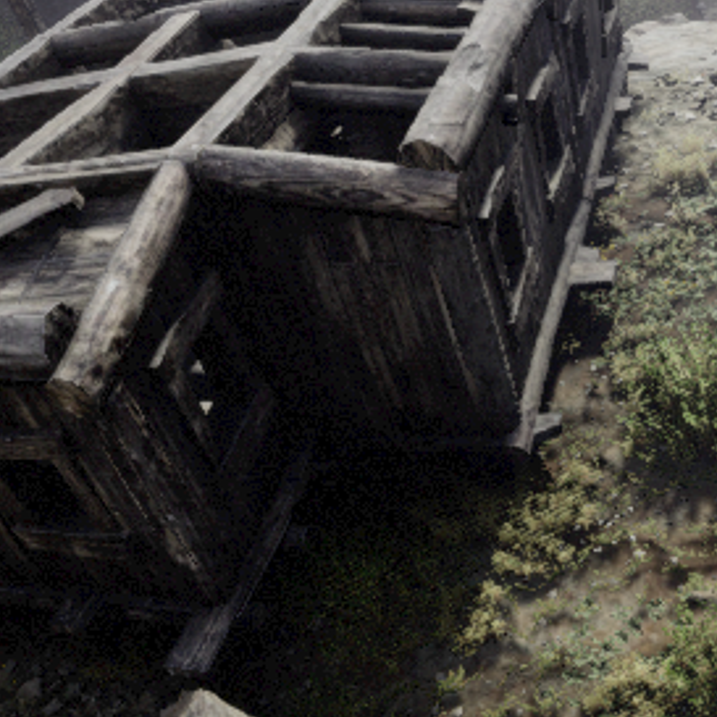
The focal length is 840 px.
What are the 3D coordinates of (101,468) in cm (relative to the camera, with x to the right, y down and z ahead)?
(-210, 95, 701)

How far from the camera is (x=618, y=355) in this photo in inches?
380

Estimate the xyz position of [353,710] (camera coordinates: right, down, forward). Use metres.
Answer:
(-0.05, 2.91, 6.55)

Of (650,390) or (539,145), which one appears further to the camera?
(539,145)

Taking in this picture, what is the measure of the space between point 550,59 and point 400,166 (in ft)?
12.7

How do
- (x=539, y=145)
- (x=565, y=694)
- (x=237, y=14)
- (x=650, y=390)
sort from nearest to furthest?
(x=565, y=694), (x=650, y=390), (x=539, y=145), (x=237, y=14)

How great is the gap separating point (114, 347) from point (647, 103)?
11317 mm

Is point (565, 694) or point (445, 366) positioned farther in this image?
point (445, 366)

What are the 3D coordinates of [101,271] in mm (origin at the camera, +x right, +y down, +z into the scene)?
(-2106, -644, 7349)

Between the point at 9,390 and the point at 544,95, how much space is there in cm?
646

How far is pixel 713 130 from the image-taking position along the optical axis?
44.1ft

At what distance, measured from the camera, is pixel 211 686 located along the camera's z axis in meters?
7.66

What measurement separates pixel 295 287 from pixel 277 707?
392 centimetres

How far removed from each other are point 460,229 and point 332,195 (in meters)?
1.12

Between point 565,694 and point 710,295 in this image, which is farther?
point 710,295

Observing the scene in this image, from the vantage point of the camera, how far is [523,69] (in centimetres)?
953

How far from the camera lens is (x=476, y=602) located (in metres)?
7.49

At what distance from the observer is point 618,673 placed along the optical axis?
6.41m

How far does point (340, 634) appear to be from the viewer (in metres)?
7.40

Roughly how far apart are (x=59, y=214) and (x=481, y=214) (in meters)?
3.66

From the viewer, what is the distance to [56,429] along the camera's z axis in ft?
22.6

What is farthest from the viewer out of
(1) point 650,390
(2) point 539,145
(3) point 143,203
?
(2) point 539,145

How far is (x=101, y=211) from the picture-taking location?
799 centimetres
